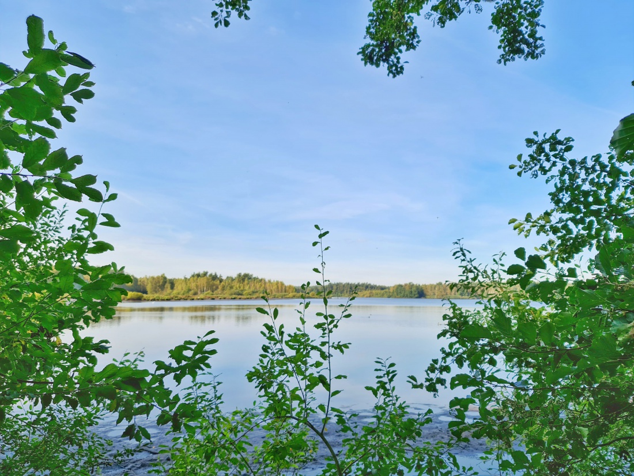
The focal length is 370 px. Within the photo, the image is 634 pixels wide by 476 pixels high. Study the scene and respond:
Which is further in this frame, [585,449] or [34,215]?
[585,449]

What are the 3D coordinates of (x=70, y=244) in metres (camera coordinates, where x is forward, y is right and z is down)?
(1.17, -0.78, 0.02)

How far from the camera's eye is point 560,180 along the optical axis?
2145 mm

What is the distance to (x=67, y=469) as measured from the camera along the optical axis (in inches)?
102

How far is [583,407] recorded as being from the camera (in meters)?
1.79

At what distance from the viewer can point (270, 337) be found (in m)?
2.18

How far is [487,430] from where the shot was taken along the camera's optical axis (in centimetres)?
139

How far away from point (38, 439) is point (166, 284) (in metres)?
57.3

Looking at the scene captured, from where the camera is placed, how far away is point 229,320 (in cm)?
2059

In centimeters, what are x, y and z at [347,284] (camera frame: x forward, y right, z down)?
(1409, 116, 178)

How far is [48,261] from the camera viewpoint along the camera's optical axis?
295cm

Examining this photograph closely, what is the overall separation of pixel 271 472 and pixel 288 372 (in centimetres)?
87

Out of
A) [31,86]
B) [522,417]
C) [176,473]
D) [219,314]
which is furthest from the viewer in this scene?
[219,314]

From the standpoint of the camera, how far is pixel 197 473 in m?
2.33

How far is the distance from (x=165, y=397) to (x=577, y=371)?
3.78ft

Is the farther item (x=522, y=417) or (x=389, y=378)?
(x=389, y=378)

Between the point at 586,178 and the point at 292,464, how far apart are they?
2590 millimetres

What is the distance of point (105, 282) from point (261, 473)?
2237 mm

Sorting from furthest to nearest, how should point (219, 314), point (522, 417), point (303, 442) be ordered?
1. point (219, 314)
2. point (303, 442)
3. point (522, 417)

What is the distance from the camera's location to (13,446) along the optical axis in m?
2.80

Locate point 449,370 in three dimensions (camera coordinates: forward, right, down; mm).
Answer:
(2209, 795, 799)

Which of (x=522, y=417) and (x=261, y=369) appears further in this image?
(x=261, y=369)

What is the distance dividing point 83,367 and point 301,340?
1.35 metres
